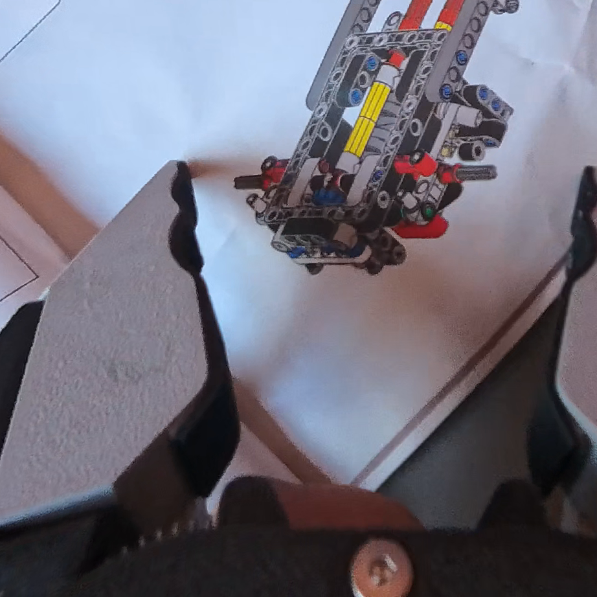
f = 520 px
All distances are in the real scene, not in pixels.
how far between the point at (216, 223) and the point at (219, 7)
0.063 m
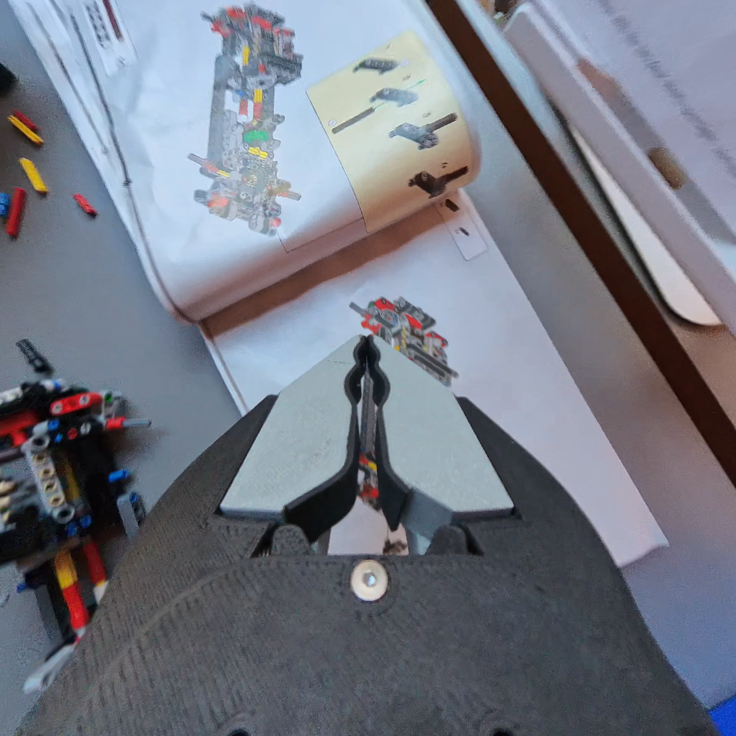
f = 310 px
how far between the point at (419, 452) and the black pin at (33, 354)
0.257 m
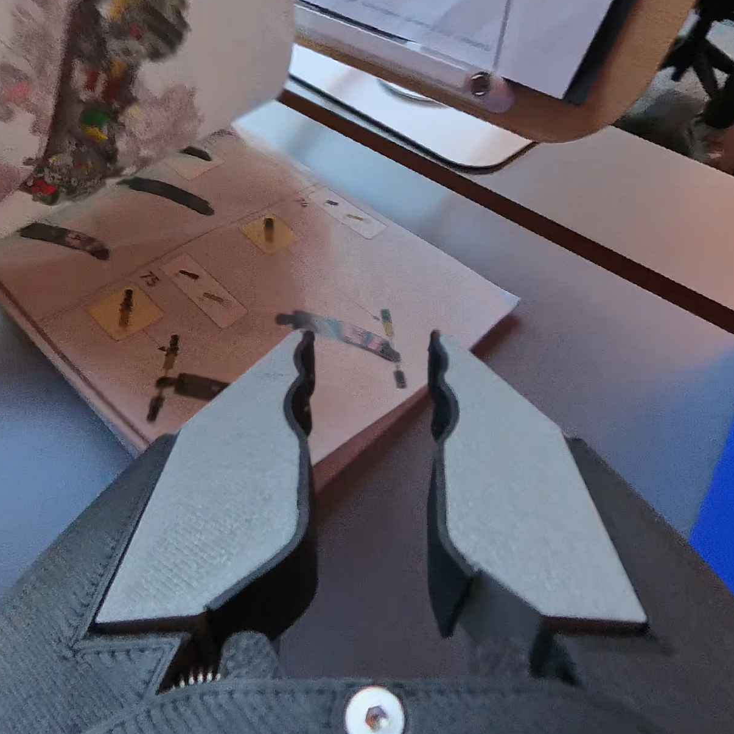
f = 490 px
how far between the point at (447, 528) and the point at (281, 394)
0.048 m
